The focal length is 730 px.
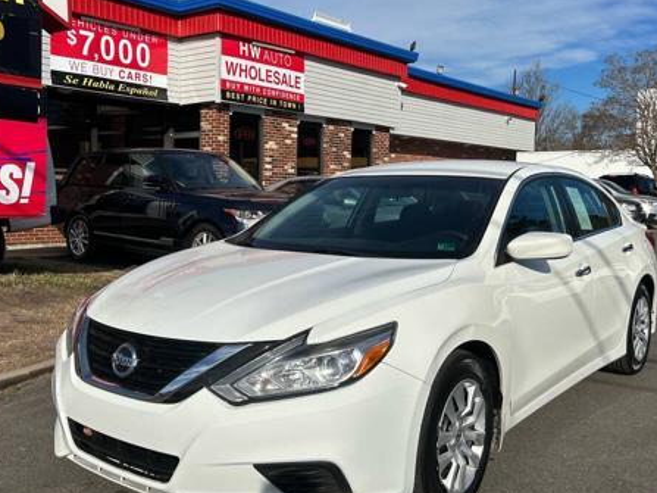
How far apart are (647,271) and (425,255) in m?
2.81

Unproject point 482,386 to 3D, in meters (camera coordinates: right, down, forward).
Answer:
(0.69, 0.62, 3.32)

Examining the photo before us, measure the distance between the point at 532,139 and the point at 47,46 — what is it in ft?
75.7

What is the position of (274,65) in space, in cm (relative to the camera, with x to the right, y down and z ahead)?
(-118, -390, 1563)

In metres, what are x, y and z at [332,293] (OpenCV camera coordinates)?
(0.02, 0.19, 3.00)

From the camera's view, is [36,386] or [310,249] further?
[36,386]

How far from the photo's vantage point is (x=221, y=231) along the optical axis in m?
9.35

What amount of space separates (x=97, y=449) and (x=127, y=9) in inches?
469

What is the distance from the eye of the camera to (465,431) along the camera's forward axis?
3263mm

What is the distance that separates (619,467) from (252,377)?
2263mm

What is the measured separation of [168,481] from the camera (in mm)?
2721

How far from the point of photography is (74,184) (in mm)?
11101

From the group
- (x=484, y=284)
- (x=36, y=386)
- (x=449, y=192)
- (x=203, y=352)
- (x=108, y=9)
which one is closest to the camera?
(x=203, y=352)

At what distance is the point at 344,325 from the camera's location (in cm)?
279

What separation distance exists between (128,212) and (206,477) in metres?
7.94

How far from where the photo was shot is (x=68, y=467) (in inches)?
148

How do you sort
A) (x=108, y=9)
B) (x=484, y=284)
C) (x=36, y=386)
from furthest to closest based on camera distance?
1. (x=108, y=9)
2. (x=36, y=386)
3. (x=484, y=284)

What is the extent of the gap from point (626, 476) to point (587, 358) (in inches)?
35.4

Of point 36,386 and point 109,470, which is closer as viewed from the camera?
point 109,470

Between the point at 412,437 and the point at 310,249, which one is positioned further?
the point at 310,249

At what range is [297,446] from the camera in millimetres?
2632

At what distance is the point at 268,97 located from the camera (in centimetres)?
1556

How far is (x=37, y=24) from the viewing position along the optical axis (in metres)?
8.12
